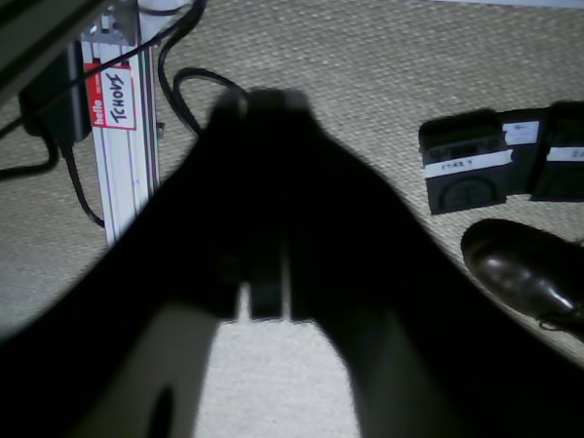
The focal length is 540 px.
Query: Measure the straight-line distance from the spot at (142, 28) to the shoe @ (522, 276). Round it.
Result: 22 inches
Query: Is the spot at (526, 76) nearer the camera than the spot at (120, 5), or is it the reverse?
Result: the spot at (120, 5)
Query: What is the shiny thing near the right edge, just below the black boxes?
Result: A dark shoe
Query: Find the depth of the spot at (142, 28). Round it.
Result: 21 inches
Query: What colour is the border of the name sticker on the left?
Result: Red
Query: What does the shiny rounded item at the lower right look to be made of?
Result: It looks like it's made of dark, polished leather.
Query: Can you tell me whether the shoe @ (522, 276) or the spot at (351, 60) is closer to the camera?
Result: the spot at (351, 60)
